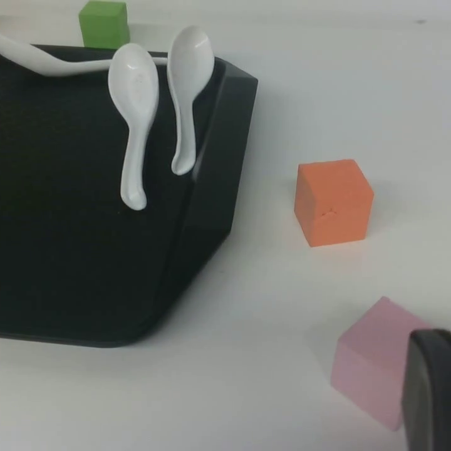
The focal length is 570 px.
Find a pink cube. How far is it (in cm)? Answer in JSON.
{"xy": [373, 343], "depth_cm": 24.7}
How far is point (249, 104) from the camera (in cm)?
42.9
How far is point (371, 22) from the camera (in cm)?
59.5
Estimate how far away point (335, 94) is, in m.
0.483
